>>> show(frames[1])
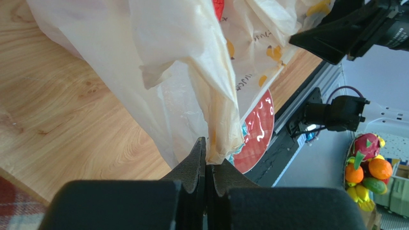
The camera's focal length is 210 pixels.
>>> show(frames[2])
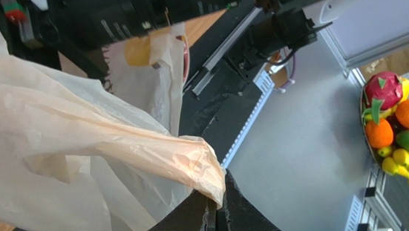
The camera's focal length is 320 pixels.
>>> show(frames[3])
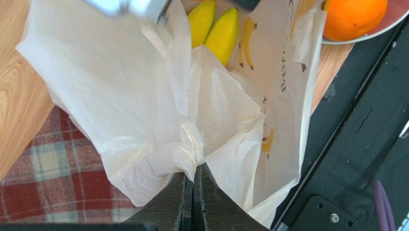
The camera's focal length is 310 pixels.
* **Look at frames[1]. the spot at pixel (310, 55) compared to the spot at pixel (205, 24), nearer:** The spot at pixel (205, 24)
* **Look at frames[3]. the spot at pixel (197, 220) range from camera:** 85 millimetres
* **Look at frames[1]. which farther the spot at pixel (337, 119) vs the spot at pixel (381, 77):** The spot at pixel (381, 77)
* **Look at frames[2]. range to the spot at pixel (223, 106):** 526 millimetres
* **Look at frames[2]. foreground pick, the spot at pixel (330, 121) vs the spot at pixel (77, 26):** The spot at pixel (77, 26)
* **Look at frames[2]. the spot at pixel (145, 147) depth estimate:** 110 millimetres
